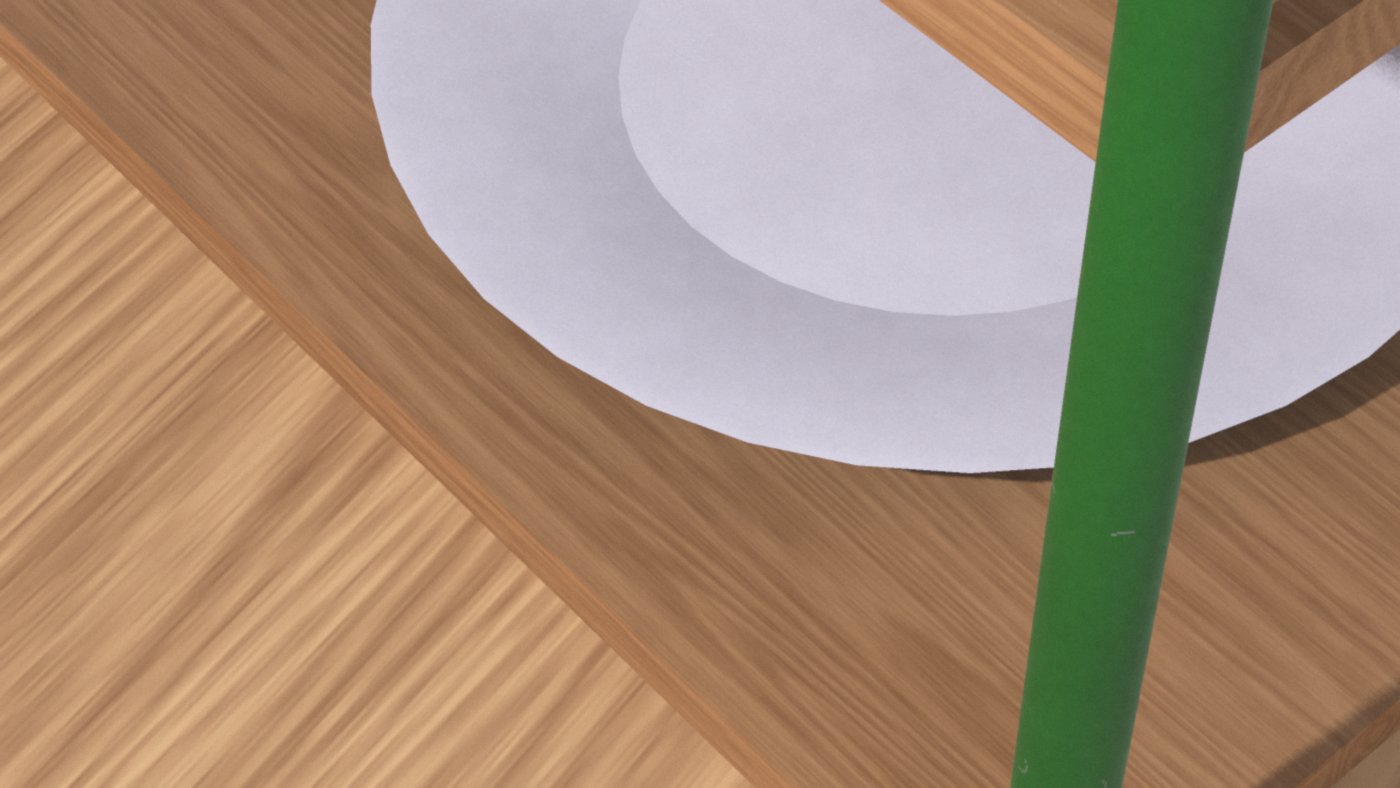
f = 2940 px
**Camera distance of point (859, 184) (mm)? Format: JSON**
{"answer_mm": 480}

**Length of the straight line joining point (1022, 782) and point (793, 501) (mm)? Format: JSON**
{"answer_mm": 110}

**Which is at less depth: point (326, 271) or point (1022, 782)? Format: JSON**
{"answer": "point (1022, 782)"}

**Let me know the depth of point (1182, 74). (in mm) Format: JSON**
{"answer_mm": 248}

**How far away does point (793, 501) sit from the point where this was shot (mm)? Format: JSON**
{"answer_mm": 443}

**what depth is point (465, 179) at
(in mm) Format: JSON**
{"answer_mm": 467}

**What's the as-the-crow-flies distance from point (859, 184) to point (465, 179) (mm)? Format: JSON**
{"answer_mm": 65}

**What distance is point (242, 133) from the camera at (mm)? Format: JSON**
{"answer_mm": 494}

